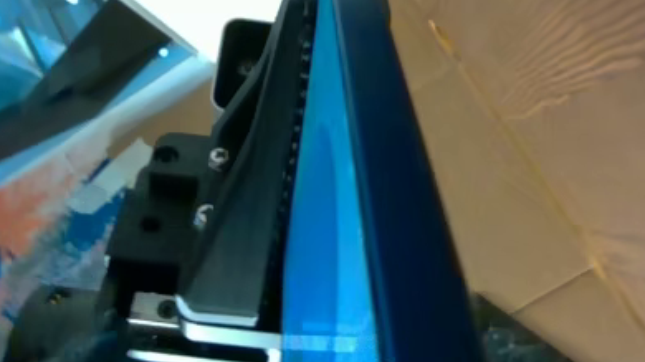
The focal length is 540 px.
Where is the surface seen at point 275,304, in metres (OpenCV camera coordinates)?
(-0.012, 0.030, 0.133)

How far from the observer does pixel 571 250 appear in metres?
0.902

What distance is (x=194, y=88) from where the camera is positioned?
91.8 cm

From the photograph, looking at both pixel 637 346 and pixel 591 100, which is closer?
pixel 591 100

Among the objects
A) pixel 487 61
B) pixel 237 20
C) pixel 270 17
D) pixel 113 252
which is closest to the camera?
pixel 113 252

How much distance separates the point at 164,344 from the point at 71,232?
0.861 m

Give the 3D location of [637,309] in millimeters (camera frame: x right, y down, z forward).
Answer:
(471, 192, 864)

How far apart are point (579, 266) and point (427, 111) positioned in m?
0.344

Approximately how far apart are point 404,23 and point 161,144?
0.818 m

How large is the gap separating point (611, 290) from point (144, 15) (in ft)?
2.707

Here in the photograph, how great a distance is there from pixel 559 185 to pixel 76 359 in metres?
0.843

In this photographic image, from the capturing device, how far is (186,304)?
5.07 inches

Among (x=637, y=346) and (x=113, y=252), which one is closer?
(x=113, y=252)

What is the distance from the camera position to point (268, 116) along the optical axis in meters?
0.120

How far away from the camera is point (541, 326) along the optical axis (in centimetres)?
90.8

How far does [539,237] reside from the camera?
35.63 inches

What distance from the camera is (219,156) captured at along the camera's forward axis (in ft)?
0.504

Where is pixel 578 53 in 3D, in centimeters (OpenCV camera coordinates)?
(24.3, -12.3, 53.0)

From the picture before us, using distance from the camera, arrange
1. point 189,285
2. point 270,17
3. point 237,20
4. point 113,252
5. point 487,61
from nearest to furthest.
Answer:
point 189,285 < point 113,252 < point 237,20 < point 487,61 < point 270,17

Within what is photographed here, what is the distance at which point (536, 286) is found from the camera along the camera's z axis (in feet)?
2.975

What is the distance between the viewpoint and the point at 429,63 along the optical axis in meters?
0.915

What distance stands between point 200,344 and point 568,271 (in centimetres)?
87.1

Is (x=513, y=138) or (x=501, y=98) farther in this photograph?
(x=513, y=138)
